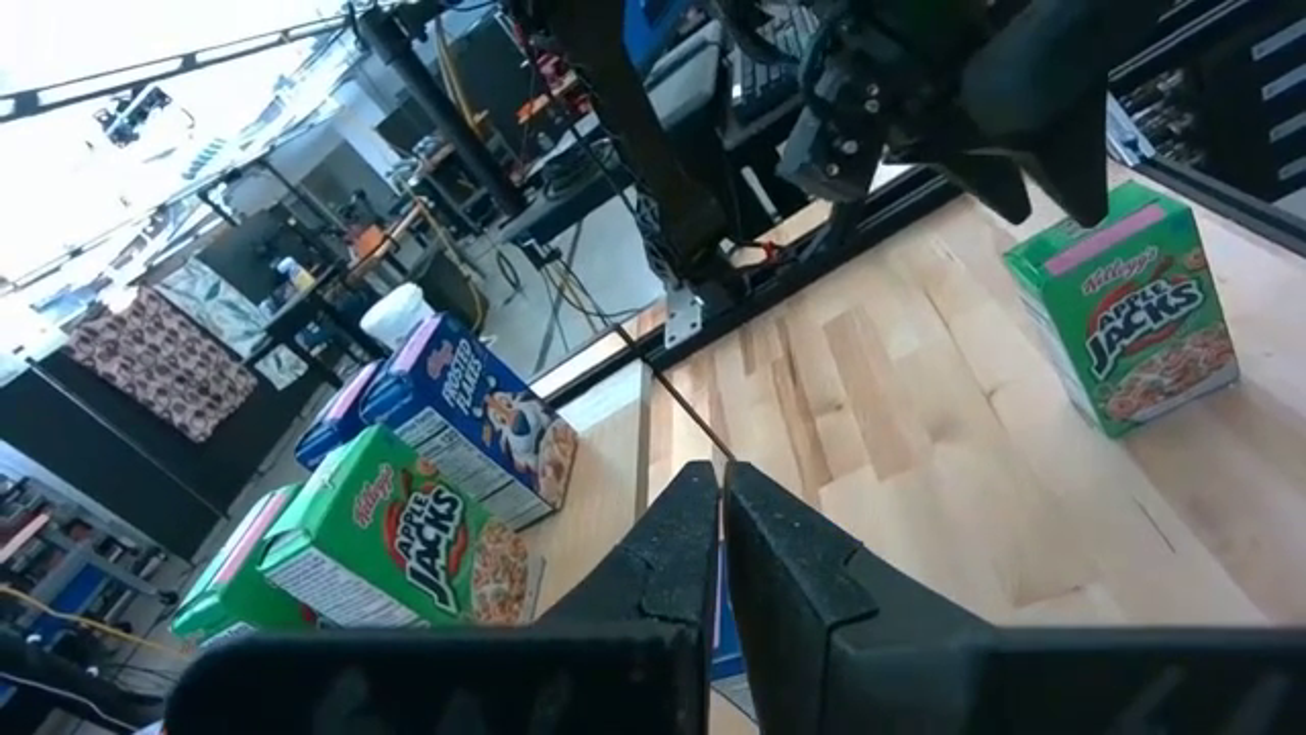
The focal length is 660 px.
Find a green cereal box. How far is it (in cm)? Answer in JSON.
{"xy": [1113, 278], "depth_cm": 31.9}
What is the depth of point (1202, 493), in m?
0.32
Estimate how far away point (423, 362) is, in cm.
36.4
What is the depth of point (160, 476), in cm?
476.5
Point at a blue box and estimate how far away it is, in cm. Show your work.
Position in the image: (451, 399)
Opposite edges: (393, 357), (566, 486)
Size in the image = √((566 − 393)² + (486 − 357)²) = 216 px
Actual size ≈ 12.7 cm
Depth = focal length × actual size ÷ size in the image = 660 × 12.7 ÷ 216 = 38.8 cm
